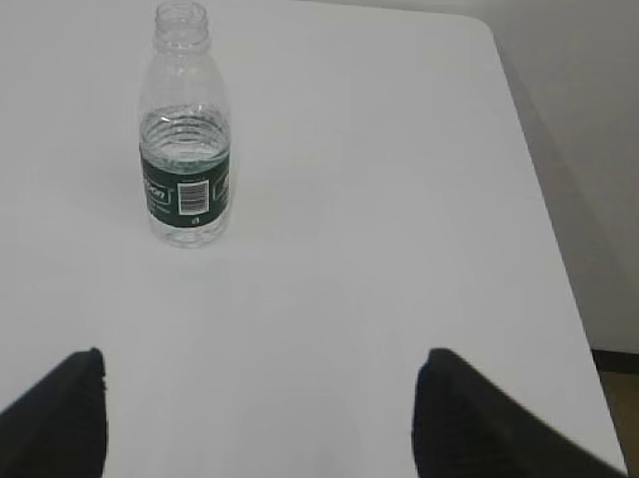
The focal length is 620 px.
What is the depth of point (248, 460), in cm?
35.9
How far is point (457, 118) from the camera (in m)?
0.583
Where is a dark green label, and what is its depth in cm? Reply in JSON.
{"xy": [182, 200], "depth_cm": 41.1}
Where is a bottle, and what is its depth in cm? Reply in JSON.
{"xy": [182, 94], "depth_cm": 36.7}
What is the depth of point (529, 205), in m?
0.512
